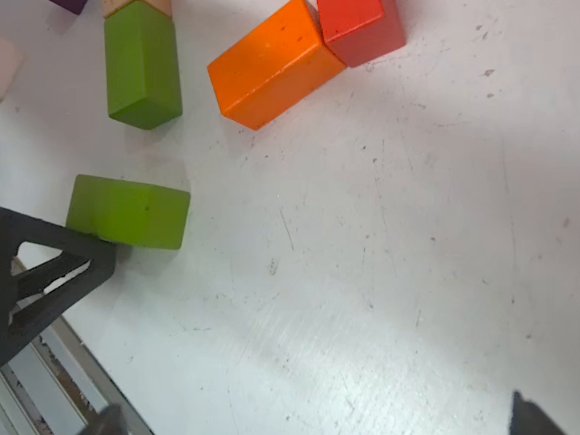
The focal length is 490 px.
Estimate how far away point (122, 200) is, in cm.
25.7
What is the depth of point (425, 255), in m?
0.207
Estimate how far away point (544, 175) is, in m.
0.192
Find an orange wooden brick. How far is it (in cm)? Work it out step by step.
Pixel: (280, 63)
Edges: (218, 104), (320, 33)
Apparent span = sqrt((320 - 218)^2 + (104 - 33)^2) = 124 px
Real span: about 5.9 cm
Depth = focal length * real span / apparent span = 490 * 5.9 / 124 = 23.3 cm
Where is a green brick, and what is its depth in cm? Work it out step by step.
Pixel: (139, 32)
Edges: (106, 66), (177, 62)
Apparent span = sqrt((177 - 106)^2 + (66 - 62)^2) = 71 px
Real span: about 3.9 cm
Depth = focal length * real span / apparent span = 490 * 3.9 / 71 = 26.9 cm
